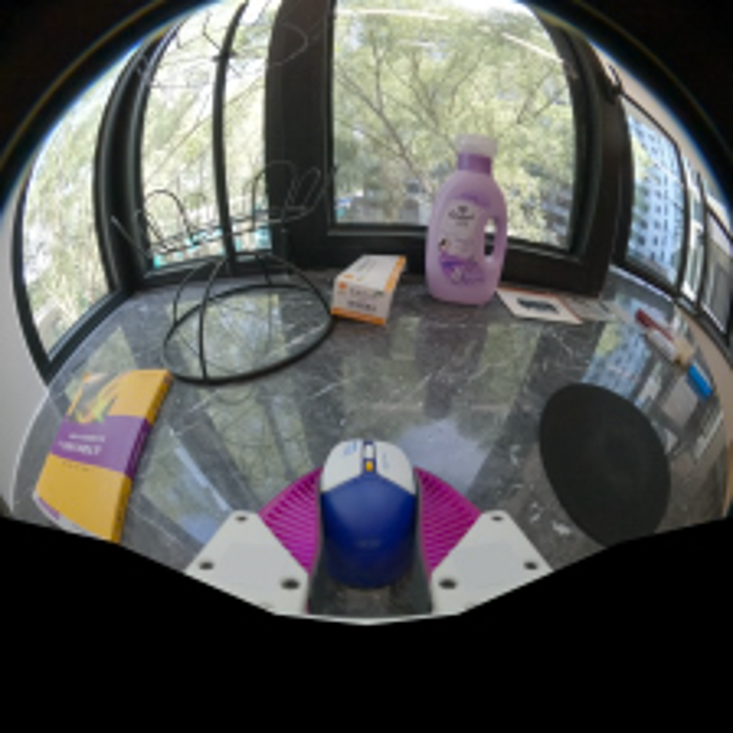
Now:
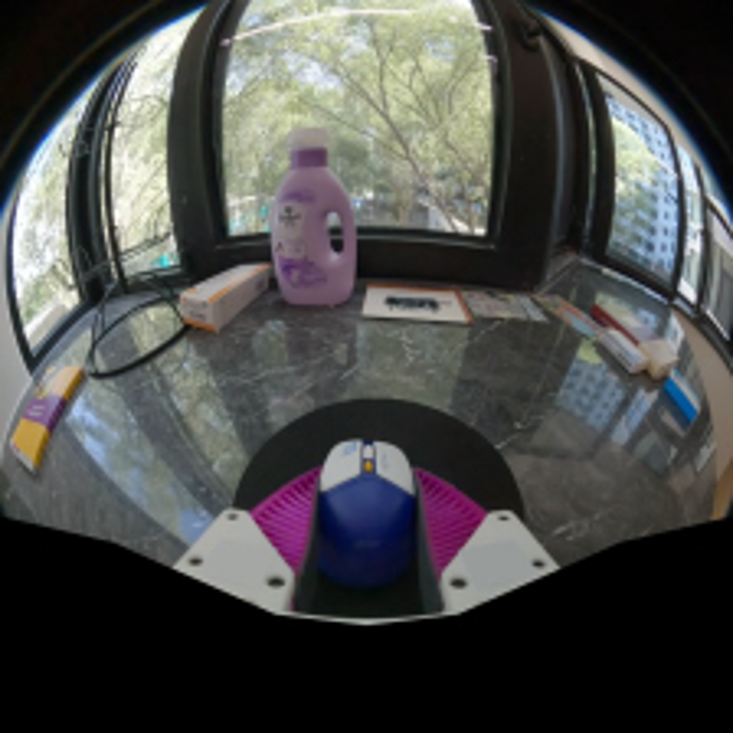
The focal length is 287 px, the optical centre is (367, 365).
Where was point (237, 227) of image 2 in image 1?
[341, 214]
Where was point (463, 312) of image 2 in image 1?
[572, 314]
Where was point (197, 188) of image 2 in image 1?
[315, 163]
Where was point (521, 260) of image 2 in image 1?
[594, 271]
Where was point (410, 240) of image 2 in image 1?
[523, 249]
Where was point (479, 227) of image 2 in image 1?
[562, 241]
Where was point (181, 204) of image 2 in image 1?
[288, 178]
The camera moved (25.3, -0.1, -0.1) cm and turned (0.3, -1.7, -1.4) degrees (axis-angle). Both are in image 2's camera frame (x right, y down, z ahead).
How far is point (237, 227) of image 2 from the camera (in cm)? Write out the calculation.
In image 1: (341, 214)
Lens distortion: too large to triangulate
Estimated depth ≈ 50.1 cm
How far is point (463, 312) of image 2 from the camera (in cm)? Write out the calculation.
In image 1: (572, 314)
Lens distortion: too large to triangulate
Estimated depth ≈ 41.7 cm
